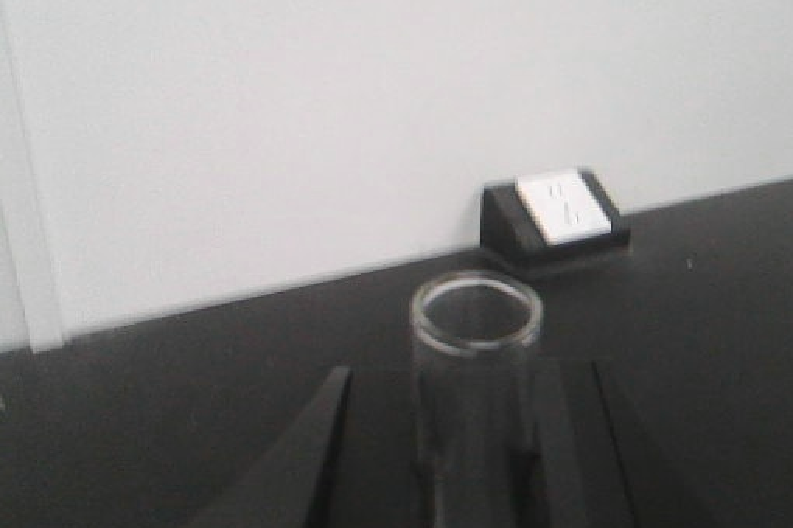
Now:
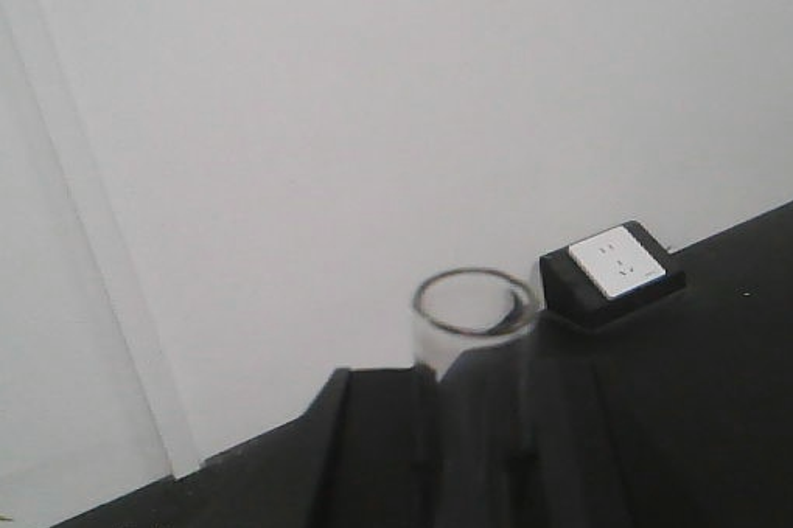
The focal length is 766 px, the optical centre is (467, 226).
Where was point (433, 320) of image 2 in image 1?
moved
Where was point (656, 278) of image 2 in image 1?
[602, 234]
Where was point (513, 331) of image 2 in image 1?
moved
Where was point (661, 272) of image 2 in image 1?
[608, 228]
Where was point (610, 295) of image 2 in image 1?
[551, 242]
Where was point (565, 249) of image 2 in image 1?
[512, 184]
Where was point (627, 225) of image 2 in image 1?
[581, 174]
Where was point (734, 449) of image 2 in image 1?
[660, 411]
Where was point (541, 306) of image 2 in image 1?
[476, 243]
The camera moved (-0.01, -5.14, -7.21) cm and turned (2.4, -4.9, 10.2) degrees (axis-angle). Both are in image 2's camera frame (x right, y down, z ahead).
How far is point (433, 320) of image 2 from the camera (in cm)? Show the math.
In image 1: it moved, so can't triangulate
Estimated depth ≈ 11.0 cm
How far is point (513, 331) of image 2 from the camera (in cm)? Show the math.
In image 1: it moved, so can't triangulate
Estimated depth ≈ 10.8 cm
